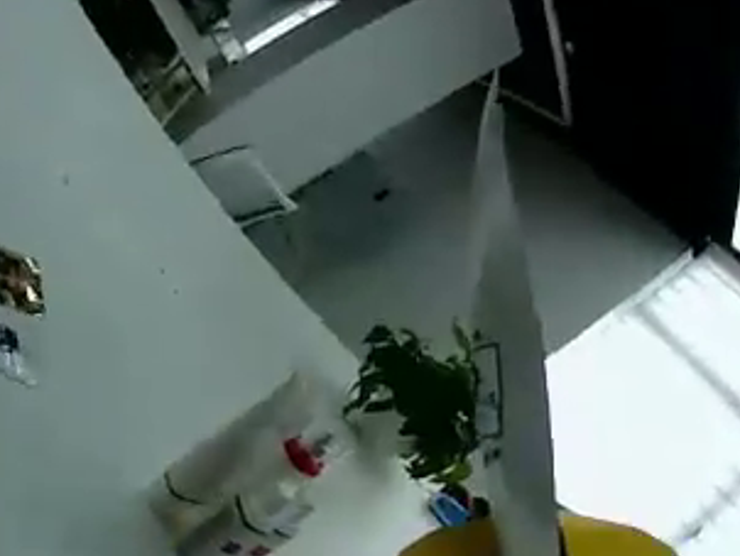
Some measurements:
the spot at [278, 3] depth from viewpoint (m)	5.81
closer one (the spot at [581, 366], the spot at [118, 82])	spot at [118, 82]
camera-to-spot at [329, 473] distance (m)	0.84
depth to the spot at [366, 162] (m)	4.12
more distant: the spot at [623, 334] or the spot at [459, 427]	spot at [623, 334]
